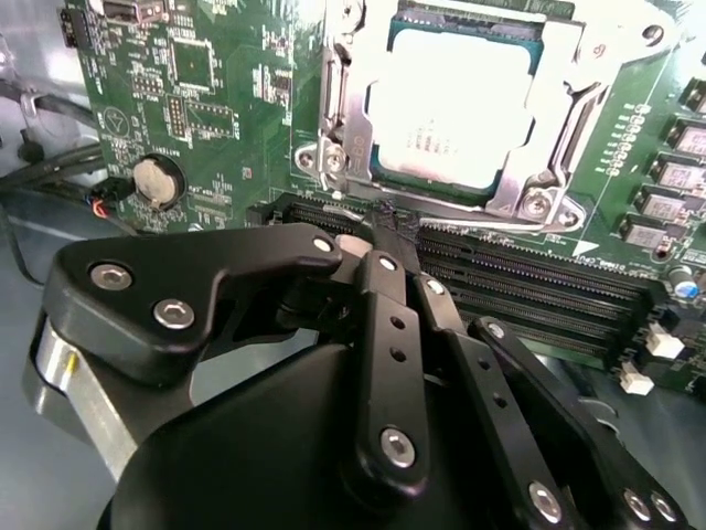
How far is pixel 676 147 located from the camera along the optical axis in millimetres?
119

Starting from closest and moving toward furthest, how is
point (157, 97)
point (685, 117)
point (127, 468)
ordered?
1. point (127, 468)
2. point (685, 117)
3. point (157, 97)

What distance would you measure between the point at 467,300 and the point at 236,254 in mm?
110

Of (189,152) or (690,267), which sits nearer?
(690,267)

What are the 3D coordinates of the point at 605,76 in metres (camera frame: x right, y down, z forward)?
(0.069, -0.051, 0.118)

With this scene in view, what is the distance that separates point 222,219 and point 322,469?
0.15 meters

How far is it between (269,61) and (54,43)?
0.11m

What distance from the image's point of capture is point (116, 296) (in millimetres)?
69

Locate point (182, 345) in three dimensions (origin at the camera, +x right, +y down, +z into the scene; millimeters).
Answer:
(-26, 13, 67)

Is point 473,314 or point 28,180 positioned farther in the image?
point 28,180

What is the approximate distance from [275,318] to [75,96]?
0.17m

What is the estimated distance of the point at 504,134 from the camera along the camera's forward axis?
0.13m

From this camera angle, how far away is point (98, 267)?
0.07m

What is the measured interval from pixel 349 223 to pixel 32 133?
17.5 cm

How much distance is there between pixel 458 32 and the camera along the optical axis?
119 mm

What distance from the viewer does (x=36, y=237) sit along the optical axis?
213mm

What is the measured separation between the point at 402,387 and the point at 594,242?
10.8 cm

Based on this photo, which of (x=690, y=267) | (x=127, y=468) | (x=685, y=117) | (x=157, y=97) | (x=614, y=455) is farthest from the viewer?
(x=157, y=97)

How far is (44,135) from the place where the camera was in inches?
8.57

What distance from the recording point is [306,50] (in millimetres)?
141

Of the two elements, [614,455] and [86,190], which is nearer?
[614,455]

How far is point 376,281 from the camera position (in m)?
0.11

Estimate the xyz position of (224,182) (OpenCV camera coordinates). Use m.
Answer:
(-0.052, -0.033, 0.180)
